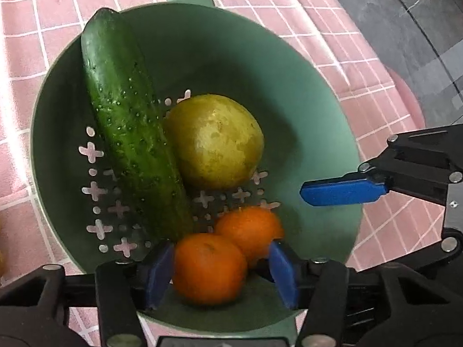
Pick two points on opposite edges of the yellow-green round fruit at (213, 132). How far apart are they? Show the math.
Actual span ≈ 6.0 cm
Endpoints: (199, 95), (234, 187)
Span in pixels = √((234 − 199)² + (187 − 95)²) = 98 px
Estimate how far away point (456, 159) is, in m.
0.138
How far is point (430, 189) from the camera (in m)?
0.142
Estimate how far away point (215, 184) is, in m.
0.189
